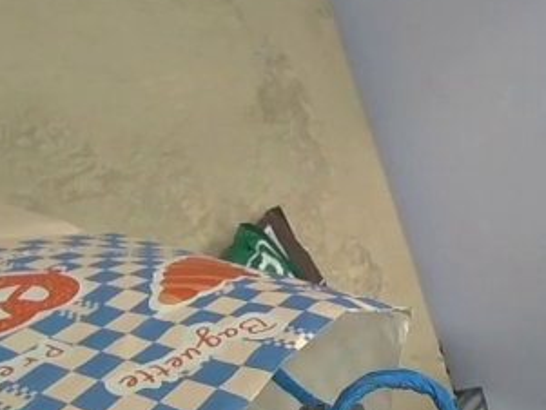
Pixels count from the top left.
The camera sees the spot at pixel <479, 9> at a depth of 80 cm.
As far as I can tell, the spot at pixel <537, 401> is 85 cm from the camera.
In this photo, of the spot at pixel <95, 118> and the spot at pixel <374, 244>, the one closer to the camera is the spot at pixel <95, 118>.
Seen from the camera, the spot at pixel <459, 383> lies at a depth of 92 cm.
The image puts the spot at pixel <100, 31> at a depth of 61 cm.
